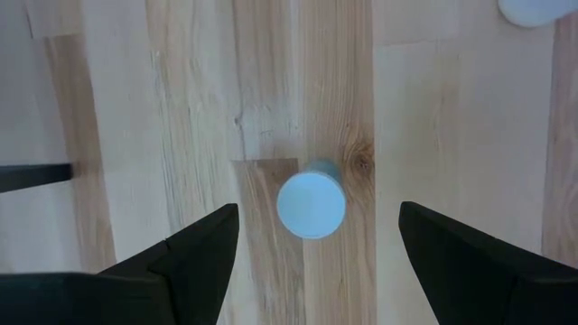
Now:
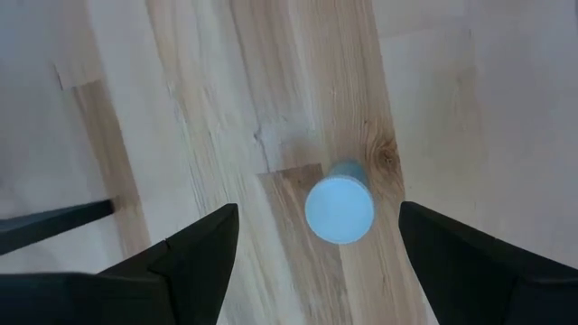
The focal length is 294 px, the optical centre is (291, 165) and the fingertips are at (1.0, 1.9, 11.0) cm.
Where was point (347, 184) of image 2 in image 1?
[323, 180]
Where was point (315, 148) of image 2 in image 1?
[294, 143]
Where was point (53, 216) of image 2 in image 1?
[7, 172]
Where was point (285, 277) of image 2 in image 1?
[245, 267]
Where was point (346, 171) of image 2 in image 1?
[323, 168]
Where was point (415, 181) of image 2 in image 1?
[387, 188]
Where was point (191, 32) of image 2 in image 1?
[186, 2]
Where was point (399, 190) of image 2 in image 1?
[370, 196]
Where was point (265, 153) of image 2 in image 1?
[243, 139]
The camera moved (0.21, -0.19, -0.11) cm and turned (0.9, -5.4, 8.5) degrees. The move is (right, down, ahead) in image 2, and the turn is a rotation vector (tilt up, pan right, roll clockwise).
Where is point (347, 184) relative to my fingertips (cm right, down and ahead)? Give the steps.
In image 1: (323, 180)
Lens distortion: small
Without the rotation = (323, 180) rotated by (-0.9, 5.4, -8.5) degrees = (354, 178)
Disparity in x = 354 - 347 = 7 px, too small to triangulate
Depth by eye ≈ 10.9 cm
Right of the camera = (x - centre x) × depth / focal length = (347 - 291) × 10.9 / 294 = 2.1 cm
Down from the camera = (y - centre y) × depth / focal length = (184 - 165) × 10.9 / 294 = 0.7 cm
From the fingertips = (right, down, depth) - fingertips = (2.1, 0.7, 10.9) - (1.0, 1.9, 11.0) = (1.1, -1.2, -0.1) cm
Between the fingers? maybe
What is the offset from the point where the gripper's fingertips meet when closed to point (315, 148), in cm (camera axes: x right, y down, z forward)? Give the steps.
In image 1: (294, 143)
Lens distortion: small
Without the rotation = (294, 143) rotated by (-0.9, 5.4, -8.5) degrees = (319, 145)
Disparity in x = 319 - 315 = 4 px, too small to triangulate
Depth by eye ≈ 17.2 cm
Right of the camera = (x - centre x) × depth / focal length = (315 - 291) × 17.2 / 294 = 1.4 cm
Down from the camera = (y - centre y) × depth / focal length = (148 - 165) × 17.2 / 294 = -1.0 cm
From the fingertips = (right, down, depth) - fingertips = (1.4, -1.0, 17.2) - (1.0, 1.9, 11.0) = (0.4, -2.9, 6.2) cm
Between the fingers? no
